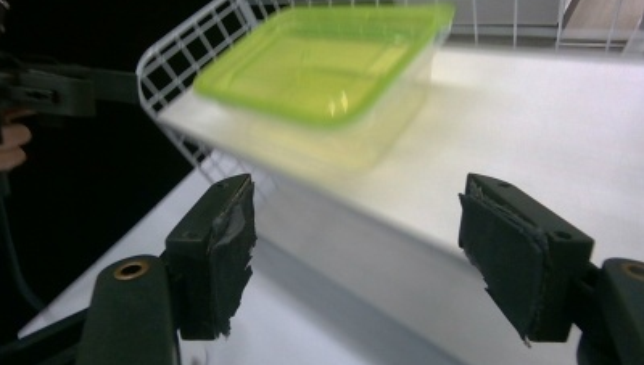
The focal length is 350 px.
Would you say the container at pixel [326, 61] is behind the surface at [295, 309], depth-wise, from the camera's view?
no
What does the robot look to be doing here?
It seems to be reaching toward a shelf or rack with a plastic tub on it, perhaps to pick something up or put it down.
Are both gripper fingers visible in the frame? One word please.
Yes
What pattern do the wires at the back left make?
An open grid
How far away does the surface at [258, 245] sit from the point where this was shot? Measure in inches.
18
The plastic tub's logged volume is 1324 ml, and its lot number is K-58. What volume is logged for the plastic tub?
The plastic tub's logged volume is 1324 ml.
